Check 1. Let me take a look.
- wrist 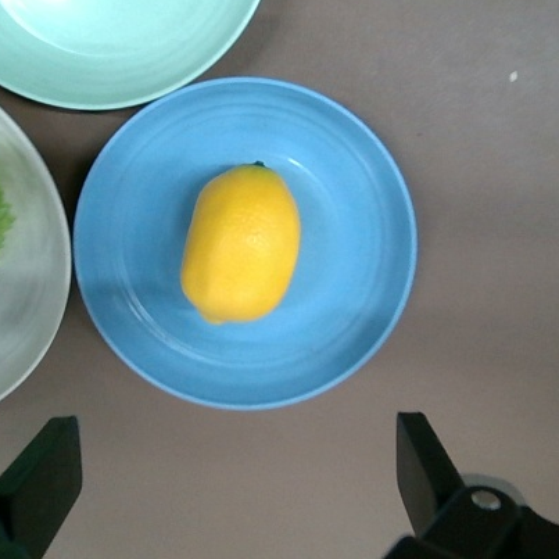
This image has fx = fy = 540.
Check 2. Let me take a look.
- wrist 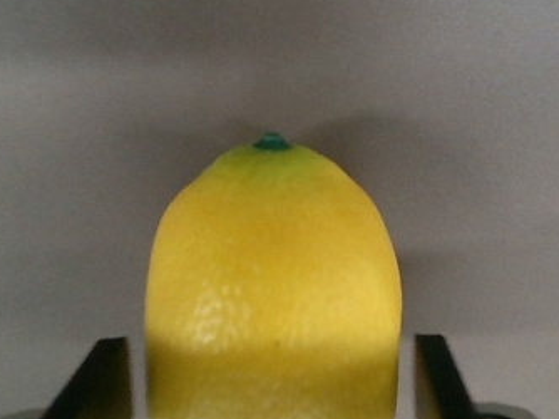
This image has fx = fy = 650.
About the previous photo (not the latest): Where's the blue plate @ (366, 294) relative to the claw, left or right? For the blue plate @ (366, 294), it's right.
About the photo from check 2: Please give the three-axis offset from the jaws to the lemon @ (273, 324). 3 mm right, 26 mm up and 38 mm back in the gripper frame.
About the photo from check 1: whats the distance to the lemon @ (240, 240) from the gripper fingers Around 124 mm to the lemon @ (240, 240).
